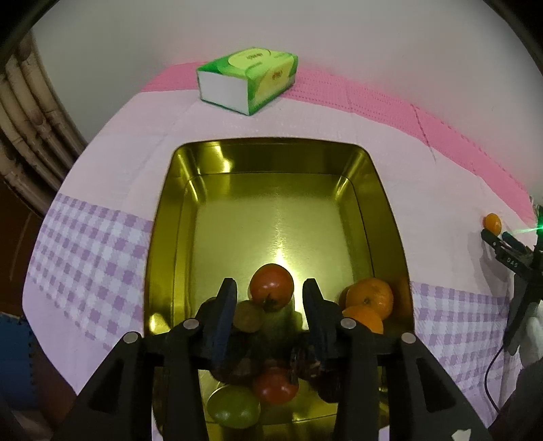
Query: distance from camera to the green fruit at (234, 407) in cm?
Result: 9.7cm.
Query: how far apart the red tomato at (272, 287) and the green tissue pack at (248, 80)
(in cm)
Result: 22.9cm.
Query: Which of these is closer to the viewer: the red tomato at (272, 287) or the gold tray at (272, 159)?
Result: The red tomato.
